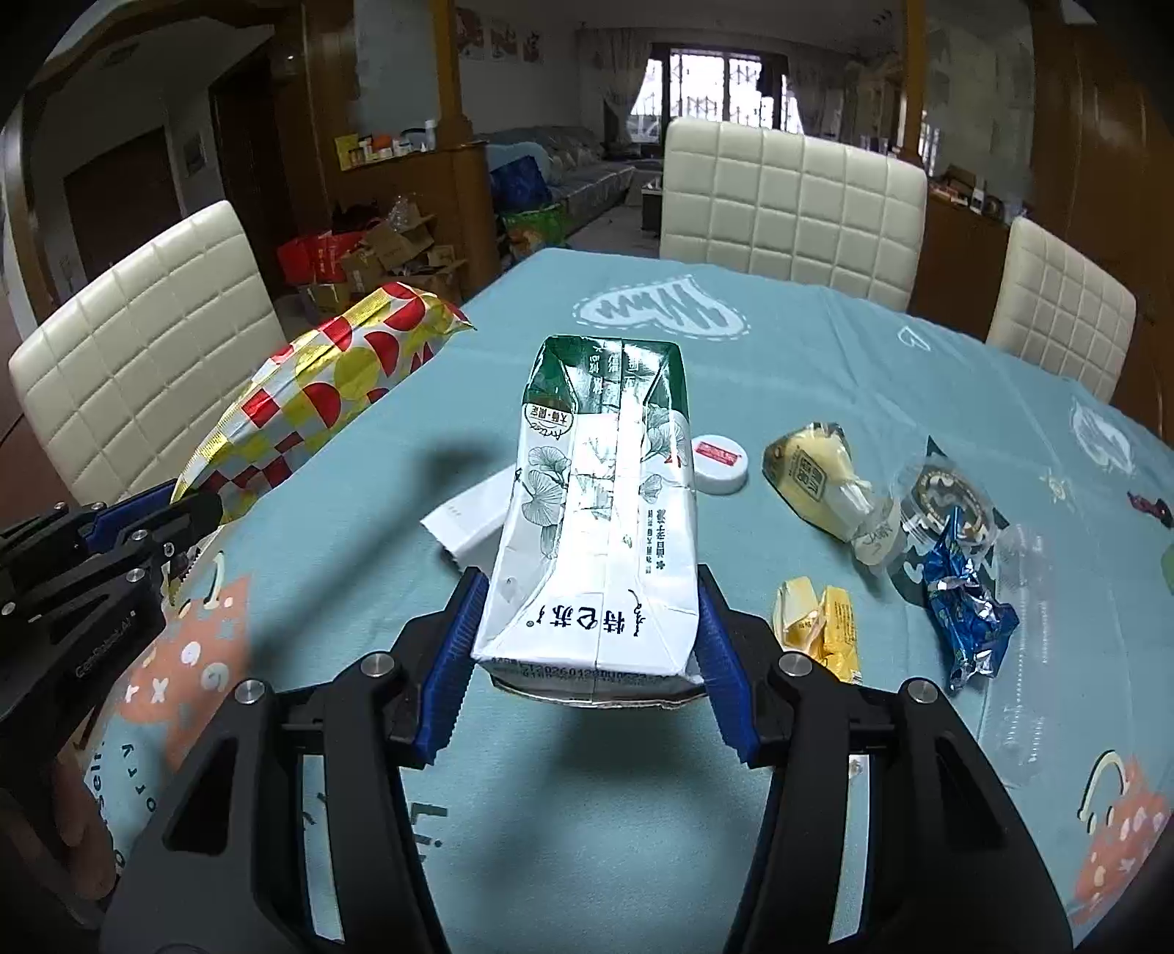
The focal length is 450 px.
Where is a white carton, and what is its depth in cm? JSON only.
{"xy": [588, 617], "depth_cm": 9.9}
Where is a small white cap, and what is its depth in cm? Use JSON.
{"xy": [719, 461], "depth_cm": 25.2}
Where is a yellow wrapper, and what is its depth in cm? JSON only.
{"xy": [323, 379], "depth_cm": 16.9}
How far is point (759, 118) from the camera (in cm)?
392.3
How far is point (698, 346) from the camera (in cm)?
36.7
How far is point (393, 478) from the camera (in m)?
0.266
